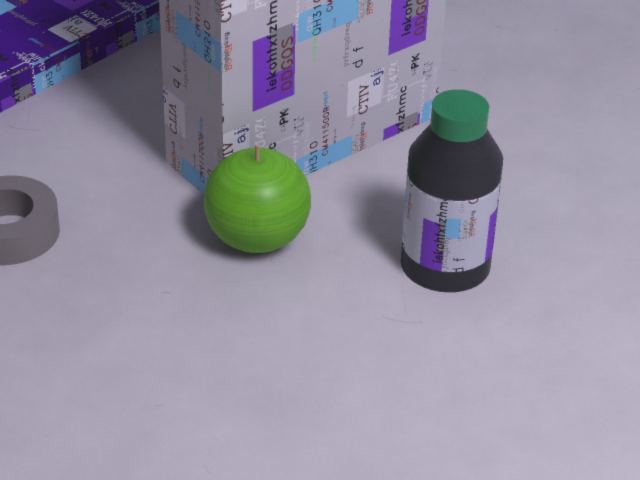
- Report the depth difference of the spot at column 14, row 43 with respect to the bottle at column 452, row 196. Report lengths in metres. Leave out the unit.
= 0.188
- So how far is the spot at column 33, row 445 from the bottle at column 452, row 196, in metres? Leave out the unit.
= 0.251
- Now determine: the spot at column 33, row 445 or the spot at column 523, row 82, which is farther from the camera?
= spot at column 523, row 82
- how far away is the spot at column 19, row 233 from the camera in this shot
Report lengths in metres. Leave out the unit.
= 0.893
- Quick one: the spot at column 175, row 128 or the spot at column 544, row 449, which is farther out from the camera?
= spot at column 175, row 128
